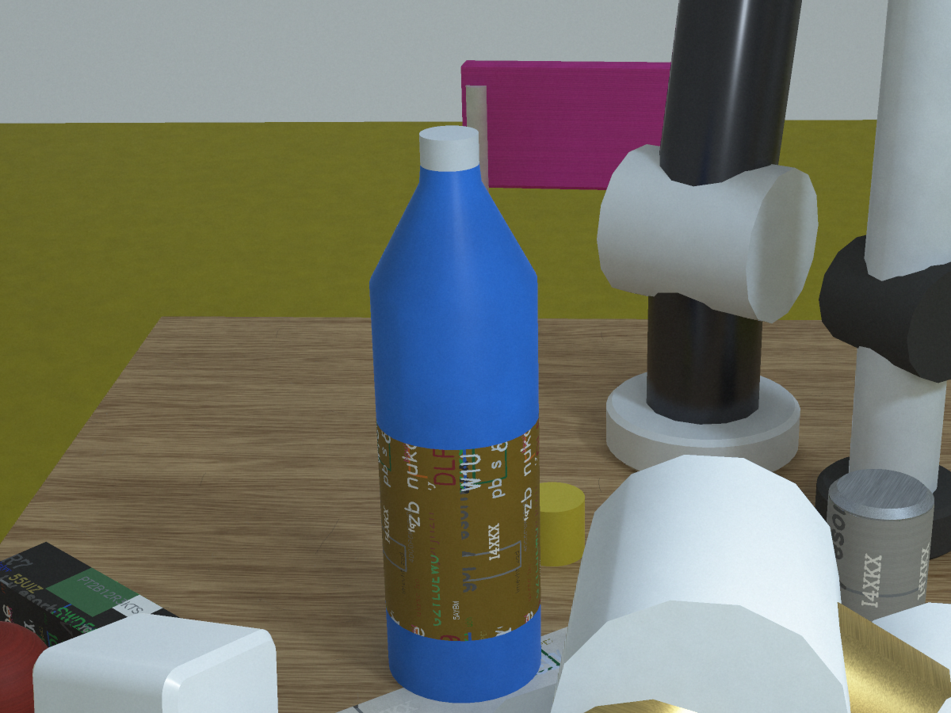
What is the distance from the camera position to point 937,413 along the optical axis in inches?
40.07

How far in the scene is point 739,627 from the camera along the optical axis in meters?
0.445

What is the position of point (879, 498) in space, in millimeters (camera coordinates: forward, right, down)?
(827, 204, 72)

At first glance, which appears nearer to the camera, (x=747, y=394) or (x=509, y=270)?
(x=509, y=270)

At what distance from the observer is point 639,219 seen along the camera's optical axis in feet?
3.636

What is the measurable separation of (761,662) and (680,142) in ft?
2.266

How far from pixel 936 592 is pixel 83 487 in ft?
1.917

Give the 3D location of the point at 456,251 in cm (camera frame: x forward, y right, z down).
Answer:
(81.6, -0.9, -5.2)

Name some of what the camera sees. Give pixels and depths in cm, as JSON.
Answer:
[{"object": "cylinder", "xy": [561, 524], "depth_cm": 102.8}]

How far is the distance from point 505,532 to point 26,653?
0.260m

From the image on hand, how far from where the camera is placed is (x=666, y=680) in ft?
1.494

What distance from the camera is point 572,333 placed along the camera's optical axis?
1410 millimetres

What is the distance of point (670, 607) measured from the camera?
0.446m

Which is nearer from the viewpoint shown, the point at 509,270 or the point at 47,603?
the point at 509,270

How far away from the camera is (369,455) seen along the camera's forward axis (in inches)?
47.03

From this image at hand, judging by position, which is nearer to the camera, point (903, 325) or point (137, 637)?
point (137, 637)

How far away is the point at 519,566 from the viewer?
2.900ft

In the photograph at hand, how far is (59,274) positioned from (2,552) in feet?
9.970
